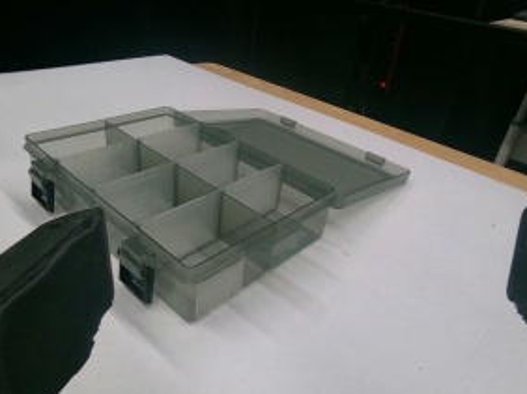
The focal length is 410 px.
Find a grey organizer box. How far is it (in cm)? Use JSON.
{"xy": [131, 163], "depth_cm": 32.0}
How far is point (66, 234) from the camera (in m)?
0.073
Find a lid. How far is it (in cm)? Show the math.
Pixel: (354, 170)
Edges: (186, 112), (380, 190)
Apparent span = √((380 - 186)² + (190 - 112)²) = 209 px
Real span ≈ 20.5 cm
Distance from the camera = focal length · real span / apparent span = 410 · 20.5 / 209 = 40.2 cm
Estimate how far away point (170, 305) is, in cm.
22.3
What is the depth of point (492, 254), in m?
0.310
